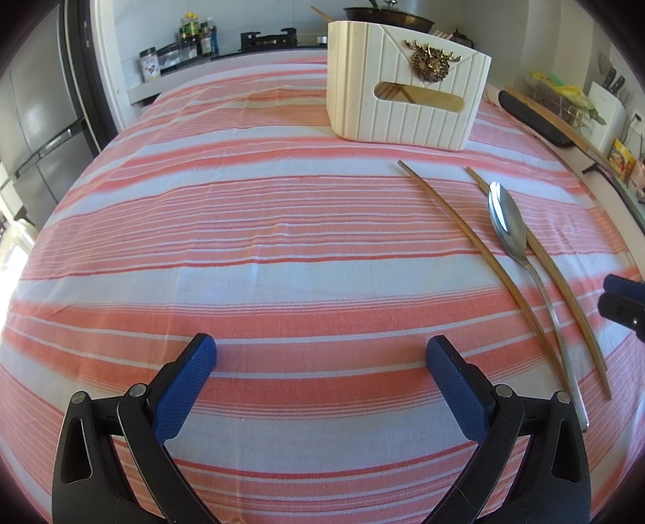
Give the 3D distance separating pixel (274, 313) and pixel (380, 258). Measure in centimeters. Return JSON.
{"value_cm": 7}

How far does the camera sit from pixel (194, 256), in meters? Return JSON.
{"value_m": 0.14}

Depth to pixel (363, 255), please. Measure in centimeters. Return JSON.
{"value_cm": 14}

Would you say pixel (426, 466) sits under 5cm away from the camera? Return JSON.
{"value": false}

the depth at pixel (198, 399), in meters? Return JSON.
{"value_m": 0.09}

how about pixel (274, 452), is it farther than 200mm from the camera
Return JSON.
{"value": false}

